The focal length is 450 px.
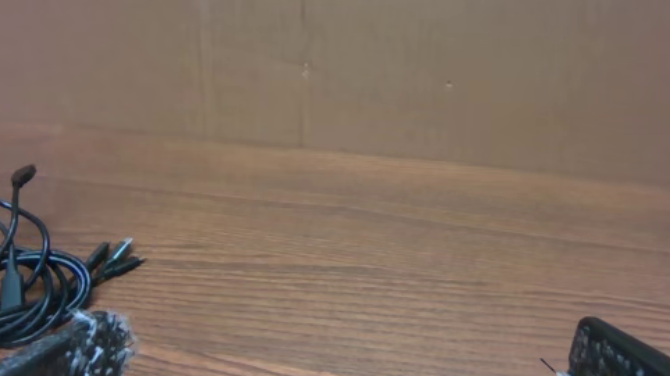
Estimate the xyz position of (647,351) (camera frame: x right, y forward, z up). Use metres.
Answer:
(0.052, 0.074, -0.027)

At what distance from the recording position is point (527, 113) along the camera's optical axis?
1.882 feet

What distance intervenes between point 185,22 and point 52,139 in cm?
26.2

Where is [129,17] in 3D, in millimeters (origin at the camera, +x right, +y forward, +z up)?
(-282, 623, 236)

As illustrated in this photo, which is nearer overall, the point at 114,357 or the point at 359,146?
the point at 114,357

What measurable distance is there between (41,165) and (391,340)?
1.661ft

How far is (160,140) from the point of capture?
0.665 meters

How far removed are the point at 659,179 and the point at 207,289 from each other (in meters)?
0.578

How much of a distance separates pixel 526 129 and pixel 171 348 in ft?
1.601

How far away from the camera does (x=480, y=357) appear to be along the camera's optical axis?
1.054ft

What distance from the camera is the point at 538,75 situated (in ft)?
1.811

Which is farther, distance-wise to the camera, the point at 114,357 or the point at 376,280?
the point at 376,280

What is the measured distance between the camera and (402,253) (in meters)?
0.433

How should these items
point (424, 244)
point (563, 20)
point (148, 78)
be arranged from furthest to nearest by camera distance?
1. point (148, 78)
2. point (563, 20)
3. point (424, 244)

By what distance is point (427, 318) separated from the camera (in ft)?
1.167

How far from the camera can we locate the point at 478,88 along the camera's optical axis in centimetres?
57.3

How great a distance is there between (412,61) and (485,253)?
0.272m

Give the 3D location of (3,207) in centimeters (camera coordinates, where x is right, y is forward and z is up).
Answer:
(-34.0, 47.5, -2.0)

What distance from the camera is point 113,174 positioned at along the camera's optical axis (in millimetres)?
570

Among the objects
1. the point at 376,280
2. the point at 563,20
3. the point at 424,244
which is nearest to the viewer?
the point at 376,280

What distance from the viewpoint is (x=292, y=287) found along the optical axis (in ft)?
1.267

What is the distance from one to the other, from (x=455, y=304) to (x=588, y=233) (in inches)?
7.83

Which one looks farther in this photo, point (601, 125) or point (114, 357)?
point (601, 125)
